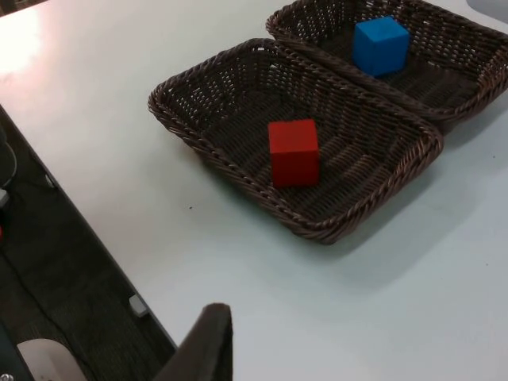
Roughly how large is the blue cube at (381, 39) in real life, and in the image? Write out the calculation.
Real span: about 7.0 cm
Edge pixels: (381, 18), (381, 75)
Span in the image = 75 - 18 = 57 px
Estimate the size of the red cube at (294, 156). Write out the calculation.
Real span: about 6.7 cm
Edge pixels: (292, 121), (297, 185)
Span in the image = sqrt((297 - 292)^2 + (185 - 121)^2) = 64 px
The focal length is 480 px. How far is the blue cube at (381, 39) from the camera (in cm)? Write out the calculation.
Depth = focal length * real span / span in the image = 480 * 7.0 / 57 = 58.9 cm
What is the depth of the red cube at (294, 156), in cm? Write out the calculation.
Depth = focal length * real span / span in the image = 480 * 6.7 / 64 = 50.2 cm
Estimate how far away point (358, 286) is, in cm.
44.2
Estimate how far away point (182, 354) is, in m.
0.090
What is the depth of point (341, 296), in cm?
43.6
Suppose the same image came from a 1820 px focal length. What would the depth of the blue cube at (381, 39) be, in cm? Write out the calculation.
Depth = focal length * real span / span in the image = 1820 * 7.0 / 57 = 223.5 cm
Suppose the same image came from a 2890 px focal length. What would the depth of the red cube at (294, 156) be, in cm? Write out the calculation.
Depth = focal length * real span / span in the image = 2890 * 6.7 / 64 = 302.5 cm
